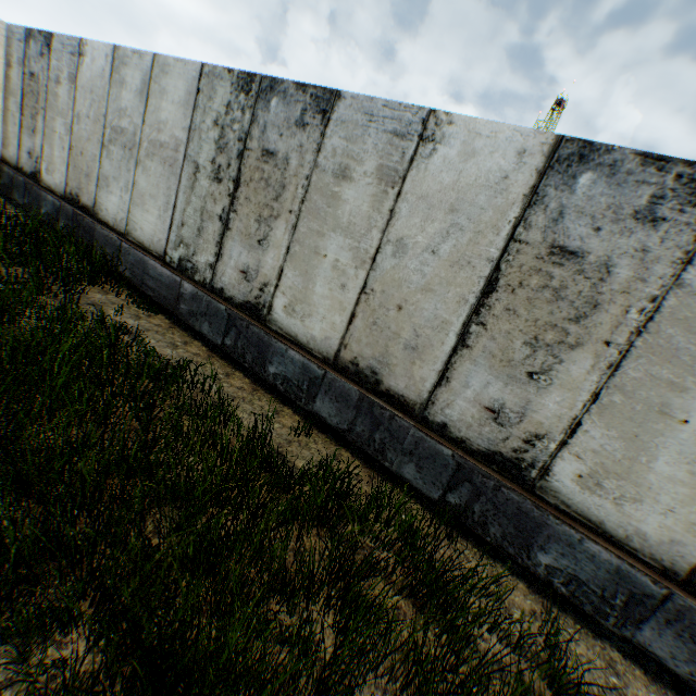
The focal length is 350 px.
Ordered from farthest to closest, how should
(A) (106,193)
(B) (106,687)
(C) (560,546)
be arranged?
(A) (106,193), (C) (560,546), (B) (106,687)

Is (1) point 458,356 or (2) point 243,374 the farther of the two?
(2) point 243,374

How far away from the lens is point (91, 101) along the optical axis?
6477 mm

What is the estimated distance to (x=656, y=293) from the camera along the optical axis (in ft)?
8.97

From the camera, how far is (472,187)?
3.33 metres

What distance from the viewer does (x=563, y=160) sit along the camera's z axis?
2951 mm

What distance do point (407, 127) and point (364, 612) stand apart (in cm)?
431

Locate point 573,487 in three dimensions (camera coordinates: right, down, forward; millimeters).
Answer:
(2040, 1264, 3146)

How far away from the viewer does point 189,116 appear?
520 cm

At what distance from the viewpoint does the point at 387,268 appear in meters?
3.84

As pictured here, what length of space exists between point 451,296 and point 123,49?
22.9ft

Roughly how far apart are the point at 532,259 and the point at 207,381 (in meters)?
4.03

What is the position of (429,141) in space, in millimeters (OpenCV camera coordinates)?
(813, -2069, 3494)

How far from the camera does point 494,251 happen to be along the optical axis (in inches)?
129

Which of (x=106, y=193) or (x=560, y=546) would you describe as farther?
(x=106, y=193)

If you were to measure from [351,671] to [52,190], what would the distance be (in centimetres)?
1003

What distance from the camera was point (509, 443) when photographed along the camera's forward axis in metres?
3.38

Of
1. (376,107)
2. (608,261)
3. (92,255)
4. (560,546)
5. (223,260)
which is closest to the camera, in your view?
(608,261)

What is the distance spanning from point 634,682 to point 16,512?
15.7 ft

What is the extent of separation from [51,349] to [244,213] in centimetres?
278

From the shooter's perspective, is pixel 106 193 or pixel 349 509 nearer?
pixel 349 509

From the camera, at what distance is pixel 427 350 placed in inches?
146

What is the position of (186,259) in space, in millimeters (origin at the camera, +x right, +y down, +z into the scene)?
(-2574, -1413, 5547)
